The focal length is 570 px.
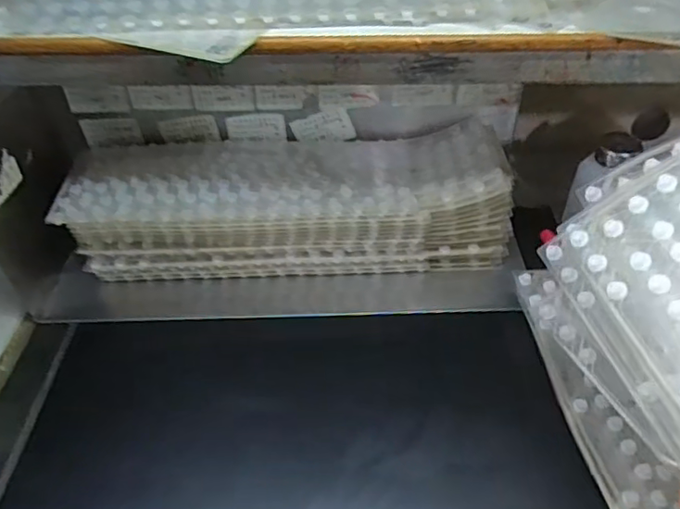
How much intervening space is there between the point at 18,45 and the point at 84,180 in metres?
0.18

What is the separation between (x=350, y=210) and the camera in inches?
20.51

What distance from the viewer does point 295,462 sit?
1.401ft

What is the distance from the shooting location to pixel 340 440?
0.44 metres

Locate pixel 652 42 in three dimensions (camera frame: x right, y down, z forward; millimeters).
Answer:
(199, -135, 365)

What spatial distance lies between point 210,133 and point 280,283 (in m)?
0.17

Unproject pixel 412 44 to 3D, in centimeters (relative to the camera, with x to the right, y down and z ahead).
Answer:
(4.9, -14.1, 38.5)

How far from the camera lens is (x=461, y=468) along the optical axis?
0.42 m

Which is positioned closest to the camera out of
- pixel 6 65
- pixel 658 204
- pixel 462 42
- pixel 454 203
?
pixel 658 204

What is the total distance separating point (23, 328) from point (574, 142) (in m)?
0.70

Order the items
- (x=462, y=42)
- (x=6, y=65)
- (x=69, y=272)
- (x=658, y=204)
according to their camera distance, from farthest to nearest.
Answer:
(x=69, y=272) > (x=6, y=65) > (x=462, y=42) > (x=658, y=204)

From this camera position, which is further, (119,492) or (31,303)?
(31,303)

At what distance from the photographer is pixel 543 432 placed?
433mm

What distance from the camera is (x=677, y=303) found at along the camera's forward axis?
0.29 m

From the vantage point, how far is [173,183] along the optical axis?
0.56m

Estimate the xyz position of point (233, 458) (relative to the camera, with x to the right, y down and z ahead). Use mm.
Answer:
(-80, 154, 432)

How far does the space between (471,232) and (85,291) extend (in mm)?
396

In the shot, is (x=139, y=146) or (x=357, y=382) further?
(x=139, y=146)

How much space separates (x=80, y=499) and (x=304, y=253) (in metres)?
0.28

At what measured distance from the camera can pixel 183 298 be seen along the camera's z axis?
600mm

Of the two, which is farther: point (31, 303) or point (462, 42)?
point (31, 303)

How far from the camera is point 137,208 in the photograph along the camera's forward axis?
1.732 ft

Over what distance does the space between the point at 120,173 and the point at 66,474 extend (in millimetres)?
283
